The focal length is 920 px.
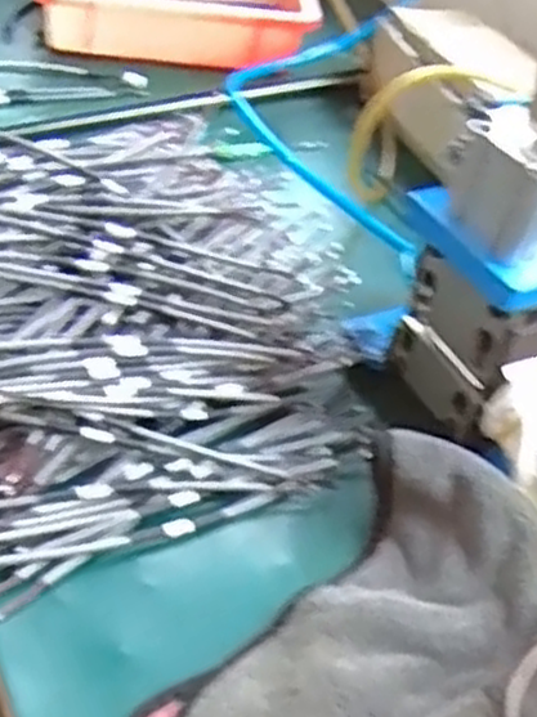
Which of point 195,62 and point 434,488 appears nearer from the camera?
point 434,488

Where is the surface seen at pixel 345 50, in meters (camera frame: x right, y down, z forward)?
(0.070, -0.273, 0.806)

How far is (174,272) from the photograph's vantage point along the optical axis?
542 mm

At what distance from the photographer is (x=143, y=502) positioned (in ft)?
1.594

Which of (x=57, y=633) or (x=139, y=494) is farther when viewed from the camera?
(x=139, y=494)

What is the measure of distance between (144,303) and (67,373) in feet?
0.209

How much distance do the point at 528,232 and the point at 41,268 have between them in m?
0.259

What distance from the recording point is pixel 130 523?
47.9 centimetres

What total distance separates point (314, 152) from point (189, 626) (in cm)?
45.0

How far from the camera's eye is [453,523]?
0.485 m

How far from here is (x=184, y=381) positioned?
0.516 m

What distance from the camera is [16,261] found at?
506mm

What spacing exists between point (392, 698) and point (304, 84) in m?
0.556

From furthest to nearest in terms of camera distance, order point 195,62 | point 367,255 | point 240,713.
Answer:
point 195,62
point 367,255
point 240,713

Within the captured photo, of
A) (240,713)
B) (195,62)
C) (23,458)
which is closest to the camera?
(240,713)

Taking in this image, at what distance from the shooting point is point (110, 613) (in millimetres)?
453

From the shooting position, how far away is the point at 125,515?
47.9cm

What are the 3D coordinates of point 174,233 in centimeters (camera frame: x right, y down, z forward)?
(-5.6, -7.5, 54.9)

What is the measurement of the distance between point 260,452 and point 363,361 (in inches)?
3.83

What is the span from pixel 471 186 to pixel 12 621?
0.984 feet

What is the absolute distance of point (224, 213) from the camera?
0.579m

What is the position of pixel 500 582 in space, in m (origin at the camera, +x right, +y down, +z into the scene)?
(0.107, 0.103, 0.470)
